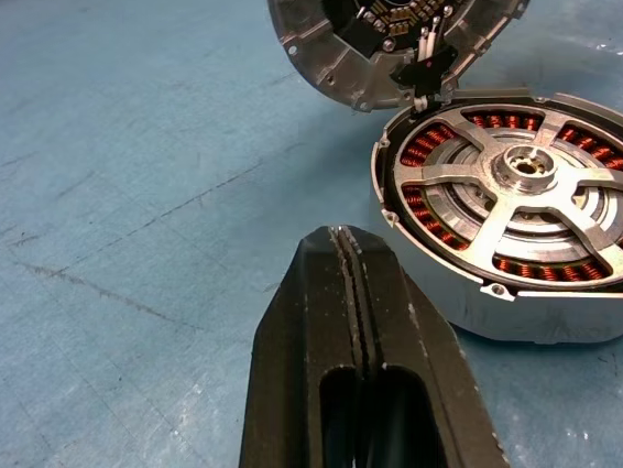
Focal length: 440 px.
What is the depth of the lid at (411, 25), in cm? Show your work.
Physical span ≈ 8.1 cm
Opposite edges: (274, 25), (504, 25)
Span in pixels = 504 - 274 = 230 px
Distance = focal length · physical span / span in pixels = 440 · 8.1 / 230 = 15.5 cm
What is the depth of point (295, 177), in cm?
18.8
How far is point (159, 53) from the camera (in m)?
0.281
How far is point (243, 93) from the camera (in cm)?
23.7
